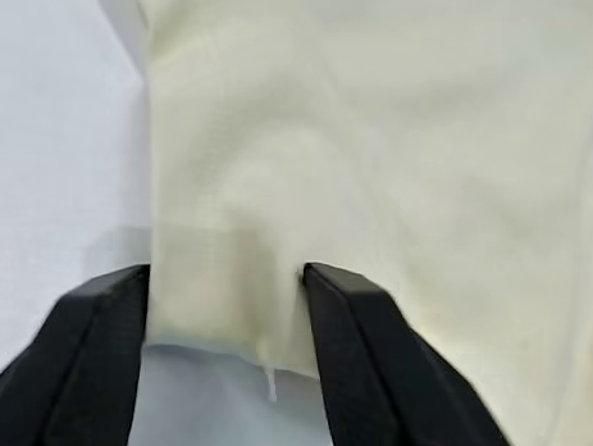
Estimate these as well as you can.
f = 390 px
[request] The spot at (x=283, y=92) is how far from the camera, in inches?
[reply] Around 4.6 in.
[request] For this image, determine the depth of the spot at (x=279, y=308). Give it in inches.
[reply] 3.7 in from the camera.
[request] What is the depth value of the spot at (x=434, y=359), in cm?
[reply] Roughly 6.2 cm.
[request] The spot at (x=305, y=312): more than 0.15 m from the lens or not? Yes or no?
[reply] No
